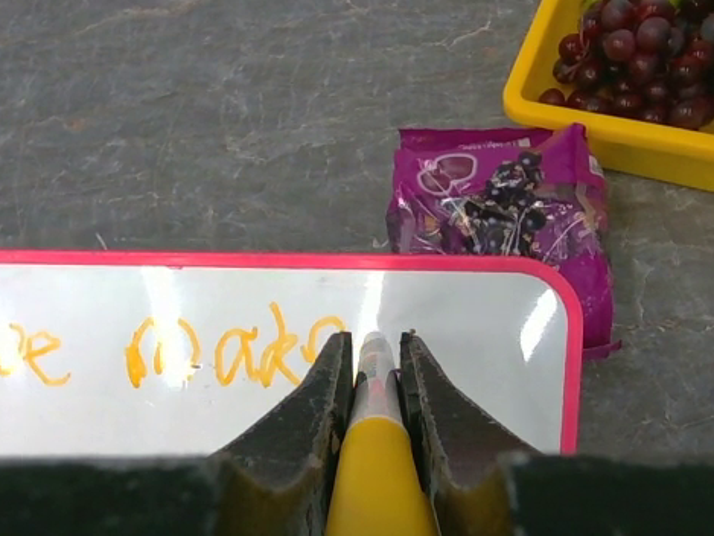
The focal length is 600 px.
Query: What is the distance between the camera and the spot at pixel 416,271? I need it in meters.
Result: 0.227 meters from the camera.
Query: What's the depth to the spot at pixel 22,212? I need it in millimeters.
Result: Close to 541 millimeters.
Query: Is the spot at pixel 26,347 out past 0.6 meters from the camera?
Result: Nope
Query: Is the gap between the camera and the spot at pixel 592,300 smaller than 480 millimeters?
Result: Yep
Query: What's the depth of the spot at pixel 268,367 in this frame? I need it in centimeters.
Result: 24.4 centimeters or so.
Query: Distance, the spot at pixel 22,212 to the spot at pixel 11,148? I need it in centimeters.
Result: My estimate is 8.4 centimeters.
